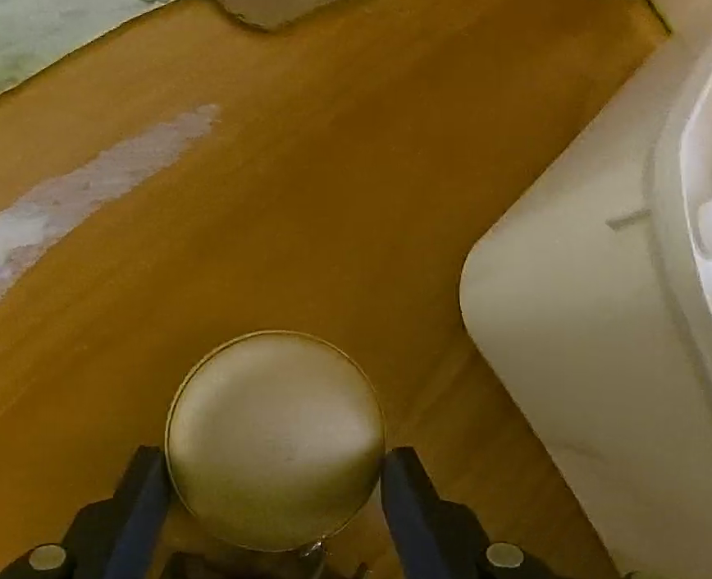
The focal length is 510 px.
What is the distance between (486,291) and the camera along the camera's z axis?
126mm

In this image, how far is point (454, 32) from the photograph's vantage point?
0.167m

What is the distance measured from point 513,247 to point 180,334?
84 millimetres

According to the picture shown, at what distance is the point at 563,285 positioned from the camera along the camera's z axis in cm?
9.6

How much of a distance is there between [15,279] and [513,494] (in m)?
0.158

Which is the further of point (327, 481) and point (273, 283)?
point (273, 283)

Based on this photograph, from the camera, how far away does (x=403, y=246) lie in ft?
0.473

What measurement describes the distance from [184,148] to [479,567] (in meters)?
0.120

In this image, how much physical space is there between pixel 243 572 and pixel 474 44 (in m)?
0.188

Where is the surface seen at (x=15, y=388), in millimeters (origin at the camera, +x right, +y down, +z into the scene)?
(-83, 24, 102)

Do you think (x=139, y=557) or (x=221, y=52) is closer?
(x=139, y=557)

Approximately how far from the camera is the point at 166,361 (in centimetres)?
11.7

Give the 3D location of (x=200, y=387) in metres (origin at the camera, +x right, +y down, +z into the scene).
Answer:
(-0.034, 0.021, 0.105)

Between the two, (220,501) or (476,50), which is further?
(476,50)

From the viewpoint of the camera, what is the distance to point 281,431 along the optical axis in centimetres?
10.8

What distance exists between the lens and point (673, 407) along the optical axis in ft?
0.273

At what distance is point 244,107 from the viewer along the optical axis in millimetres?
135

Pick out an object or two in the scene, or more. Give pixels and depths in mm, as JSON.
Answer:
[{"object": "round cream-lidded tin", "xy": [276, 438], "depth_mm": 107}, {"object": "wooden table", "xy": [353, 209], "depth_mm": 141}, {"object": "white plastic bin", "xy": [600, 356], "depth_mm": 96}]
